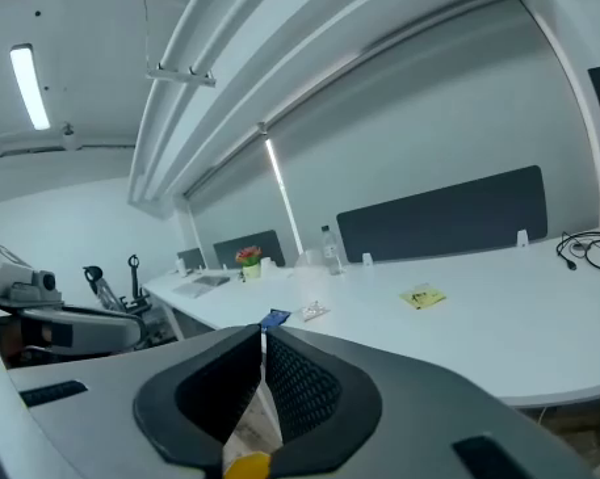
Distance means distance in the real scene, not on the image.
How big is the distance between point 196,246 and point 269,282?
2039mm

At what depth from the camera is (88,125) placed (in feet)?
5.634

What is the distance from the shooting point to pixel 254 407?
101.0 cm

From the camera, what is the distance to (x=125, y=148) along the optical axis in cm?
248.9

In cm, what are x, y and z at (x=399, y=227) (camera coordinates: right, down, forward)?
(39.0, -4.3, 75.8)

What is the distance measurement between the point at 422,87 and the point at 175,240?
324.7 cm

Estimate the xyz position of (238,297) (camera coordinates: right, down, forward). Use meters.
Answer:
(-0.292, 0.284, 0.914)

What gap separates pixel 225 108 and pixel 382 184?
48.39 inches

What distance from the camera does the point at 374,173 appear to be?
102.7 cm

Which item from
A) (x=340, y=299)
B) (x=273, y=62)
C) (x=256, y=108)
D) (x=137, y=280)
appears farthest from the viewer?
(x=137, y=280)

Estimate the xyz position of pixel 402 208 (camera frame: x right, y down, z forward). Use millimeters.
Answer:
(391, -115, 732)

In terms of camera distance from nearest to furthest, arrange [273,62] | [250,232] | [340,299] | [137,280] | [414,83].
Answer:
[340,299]
[414,83]
[273,62]
[250,232]
[137,280]

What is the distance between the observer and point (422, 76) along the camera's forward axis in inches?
28.69

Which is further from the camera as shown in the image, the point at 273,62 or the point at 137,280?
the point at 137,280

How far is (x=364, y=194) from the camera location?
3.606ft

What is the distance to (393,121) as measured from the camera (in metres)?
0.885

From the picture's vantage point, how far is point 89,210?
77.86 inches

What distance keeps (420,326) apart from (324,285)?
0.434 m

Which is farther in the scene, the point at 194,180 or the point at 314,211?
the point at 194,180

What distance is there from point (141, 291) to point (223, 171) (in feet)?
6.604

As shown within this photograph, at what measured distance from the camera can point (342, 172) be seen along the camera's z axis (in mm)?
1135

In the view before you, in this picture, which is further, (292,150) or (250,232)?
(250,232)

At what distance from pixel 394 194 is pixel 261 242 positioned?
809 millimetres
